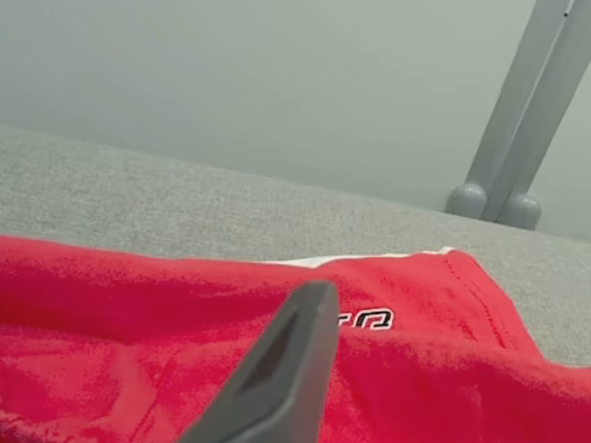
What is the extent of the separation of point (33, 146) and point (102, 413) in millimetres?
219

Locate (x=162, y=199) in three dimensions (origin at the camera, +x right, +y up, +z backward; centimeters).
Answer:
(-6.4, 1.1, -37.3)

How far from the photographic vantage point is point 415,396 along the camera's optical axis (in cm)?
22.9

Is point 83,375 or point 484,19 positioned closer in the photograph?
point 83,375

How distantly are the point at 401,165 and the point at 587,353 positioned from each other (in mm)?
421

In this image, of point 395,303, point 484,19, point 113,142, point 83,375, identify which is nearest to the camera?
point 83,375

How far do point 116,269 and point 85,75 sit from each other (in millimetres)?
466

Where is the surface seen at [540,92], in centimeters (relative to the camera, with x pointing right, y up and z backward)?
(24.1, 13.1, -66.9)

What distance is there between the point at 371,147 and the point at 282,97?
3.90 inches

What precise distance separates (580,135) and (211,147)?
374 millimetres

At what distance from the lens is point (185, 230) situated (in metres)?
0.348

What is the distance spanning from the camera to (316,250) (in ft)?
1.157

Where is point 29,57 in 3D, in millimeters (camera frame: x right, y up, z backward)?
(-224, 141, -672)

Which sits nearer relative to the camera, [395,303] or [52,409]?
[52,409]

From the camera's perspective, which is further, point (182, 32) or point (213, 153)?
point (213, 153)

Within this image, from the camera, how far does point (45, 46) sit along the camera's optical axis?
66.5 cm

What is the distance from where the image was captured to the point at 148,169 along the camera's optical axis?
0.403 m

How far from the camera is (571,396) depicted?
0.639ft

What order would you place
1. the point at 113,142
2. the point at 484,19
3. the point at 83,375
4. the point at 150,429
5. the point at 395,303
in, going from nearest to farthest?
the point at 150,429 < the point at 83,375 < the point at 395,303 < the point at 484,19 < the point at 113,142

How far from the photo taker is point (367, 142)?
0.704 m

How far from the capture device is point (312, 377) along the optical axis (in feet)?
0.289

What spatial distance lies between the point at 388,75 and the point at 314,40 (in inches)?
2.94

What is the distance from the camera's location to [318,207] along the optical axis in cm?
40.4
